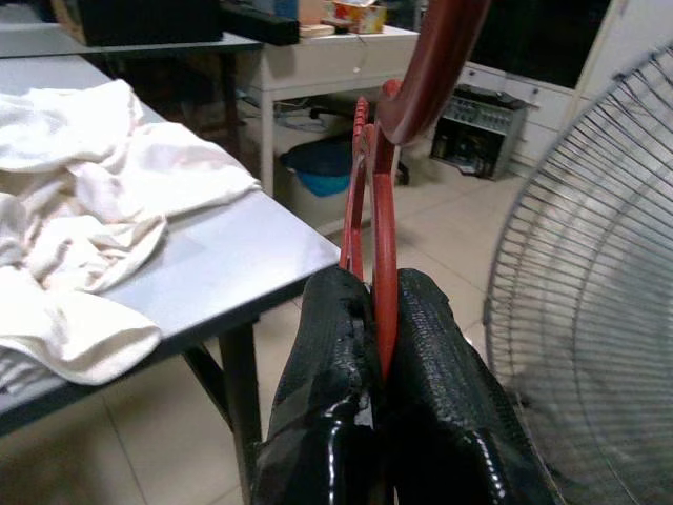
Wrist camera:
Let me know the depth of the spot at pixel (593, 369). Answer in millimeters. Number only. 296
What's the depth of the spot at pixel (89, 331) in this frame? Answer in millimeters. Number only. 213
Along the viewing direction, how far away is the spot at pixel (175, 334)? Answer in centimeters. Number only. 25.3
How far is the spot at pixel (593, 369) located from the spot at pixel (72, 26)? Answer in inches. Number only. 40.2
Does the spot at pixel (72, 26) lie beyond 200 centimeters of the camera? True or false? False.
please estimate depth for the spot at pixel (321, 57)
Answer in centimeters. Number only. 106.1
